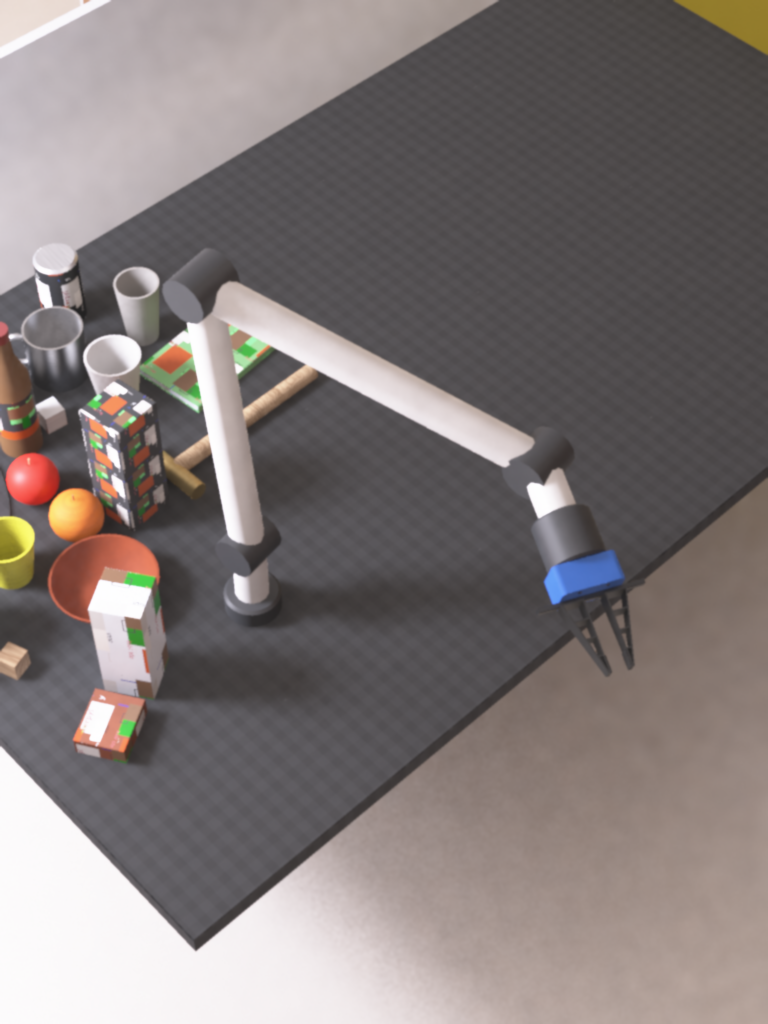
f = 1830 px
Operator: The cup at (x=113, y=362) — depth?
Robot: 268cm.
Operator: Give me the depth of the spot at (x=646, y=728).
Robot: 307cm.
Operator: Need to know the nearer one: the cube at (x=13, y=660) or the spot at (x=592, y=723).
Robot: The cube at (x=13, y=660).
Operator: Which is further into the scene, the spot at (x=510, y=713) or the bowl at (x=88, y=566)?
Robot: The spot at (x=510, y=713).
